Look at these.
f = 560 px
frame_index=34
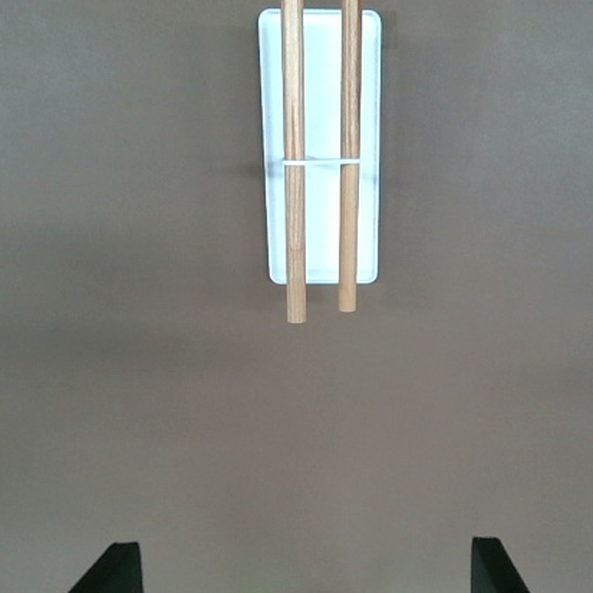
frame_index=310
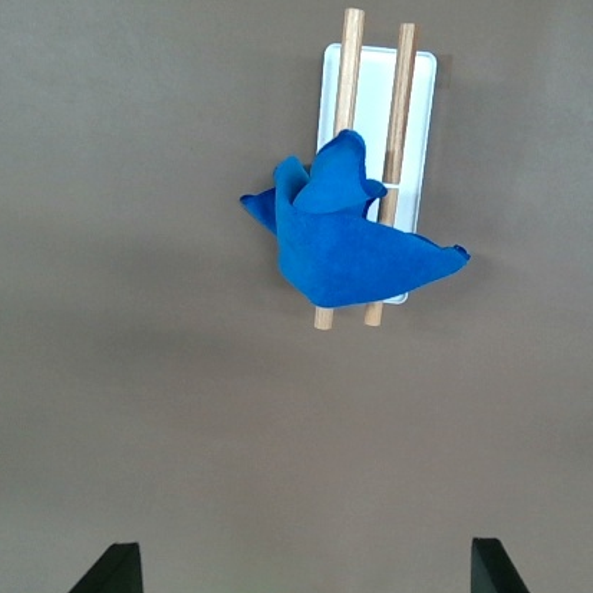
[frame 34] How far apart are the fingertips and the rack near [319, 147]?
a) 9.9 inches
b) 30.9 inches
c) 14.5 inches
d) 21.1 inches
c) 14.5 inches
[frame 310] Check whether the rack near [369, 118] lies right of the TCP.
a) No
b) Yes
b) Yes
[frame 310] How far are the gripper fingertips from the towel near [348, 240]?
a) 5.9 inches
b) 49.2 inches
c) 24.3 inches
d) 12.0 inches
d) 12.0 inches
